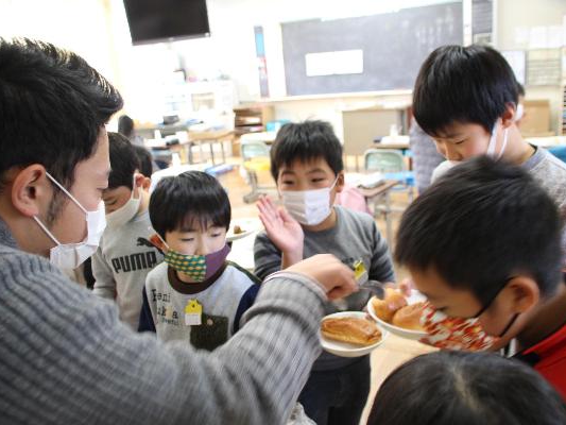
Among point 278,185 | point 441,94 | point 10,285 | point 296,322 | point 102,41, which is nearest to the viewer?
point 10,285

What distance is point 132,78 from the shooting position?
29.1 ft

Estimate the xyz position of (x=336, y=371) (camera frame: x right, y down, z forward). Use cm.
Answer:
(19, 56, 165)

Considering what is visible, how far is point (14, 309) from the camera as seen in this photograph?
0.58 m

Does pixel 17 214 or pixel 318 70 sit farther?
pixel 318 70

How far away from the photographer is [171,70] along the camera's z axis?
9.27m

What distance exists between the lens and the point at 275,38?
8.52 m

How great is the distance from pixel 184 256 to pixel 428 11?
7.09 metres

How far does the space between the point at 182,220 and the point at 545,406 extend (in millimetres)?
1224

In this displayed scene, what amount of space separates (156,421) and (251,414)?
14 centimetres

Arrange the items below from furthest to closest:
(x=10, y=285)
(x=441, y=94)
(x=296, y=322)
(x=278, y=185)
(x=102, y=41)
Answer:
(x=102, y=41)
(x=278, y=185)
(x=441, y=94)
(x=296, y=322)
(x=10, y=285)

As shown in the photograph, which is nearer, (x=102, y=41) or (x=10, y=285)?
(x=10, y=285)

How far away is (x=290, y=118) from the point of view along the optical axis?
8837 mm

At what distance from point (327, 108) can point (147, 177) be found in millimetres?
6783

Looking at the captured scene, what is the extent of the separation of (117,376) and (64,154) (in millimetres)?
441

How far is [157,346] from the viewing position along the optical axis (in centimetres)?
67

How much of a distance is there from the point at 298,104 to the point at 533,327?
321 inches

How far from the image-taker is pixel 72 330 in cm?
61

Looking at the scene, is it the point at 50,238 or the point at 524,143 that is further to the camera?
the point at 524,143

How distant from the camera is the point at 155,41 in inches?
314

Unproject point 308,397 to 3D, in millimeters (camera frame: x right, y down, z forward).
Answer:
(89, 645, 1626)

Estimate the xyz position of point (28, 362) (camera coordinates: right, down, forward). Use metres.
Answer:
(-0.32, 0.19, 0.58)

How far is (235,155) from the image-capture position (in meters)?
9.81
